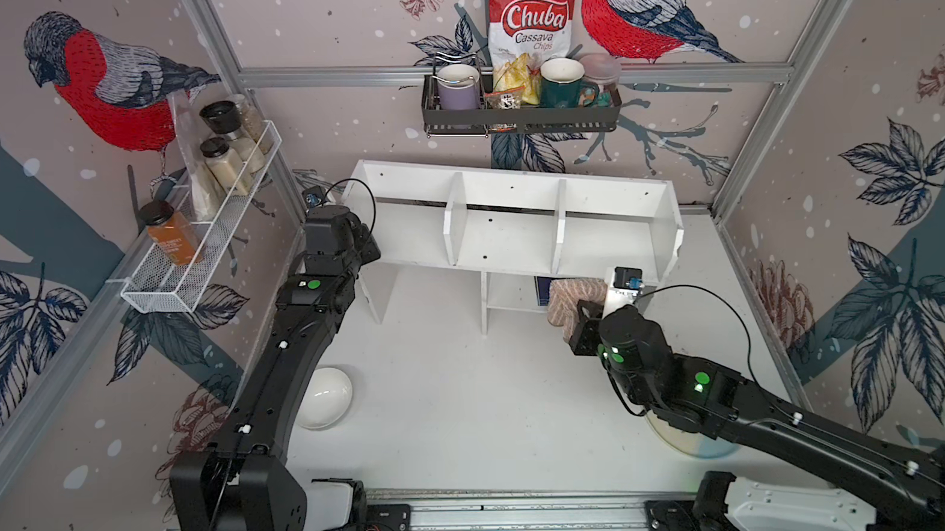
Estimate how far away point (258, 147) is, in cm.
85.9
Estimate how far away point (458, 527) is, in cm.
75.9
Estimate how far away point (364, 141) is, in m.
1.12
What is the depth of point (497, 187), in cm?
82.7
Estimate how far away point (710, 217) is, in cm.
125.3
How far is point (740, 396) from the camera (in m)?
0.49
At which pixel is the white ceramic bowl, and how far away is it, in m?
(329, 397), 0.878 m
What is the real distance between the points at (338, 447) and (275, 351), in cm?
43.9
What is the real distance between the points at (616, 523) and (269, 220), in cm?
103.2
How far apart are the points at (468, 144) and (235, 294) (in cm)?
65.0
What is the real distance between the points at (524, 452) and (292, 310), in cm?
52.7
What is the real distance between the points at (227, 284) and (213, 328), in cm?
10.0
